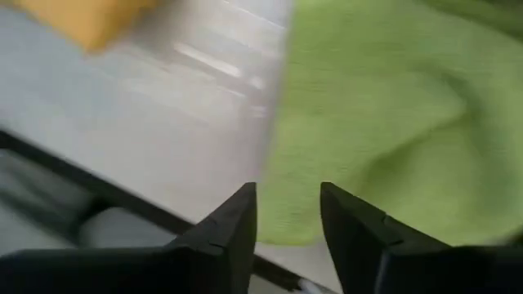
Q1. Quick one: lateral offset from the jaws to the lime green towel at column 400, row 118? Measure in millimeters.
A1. right by 72 millimeters

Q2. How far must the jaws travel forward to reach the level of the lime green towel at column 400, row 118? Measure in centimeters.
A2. 6.2 centimeters

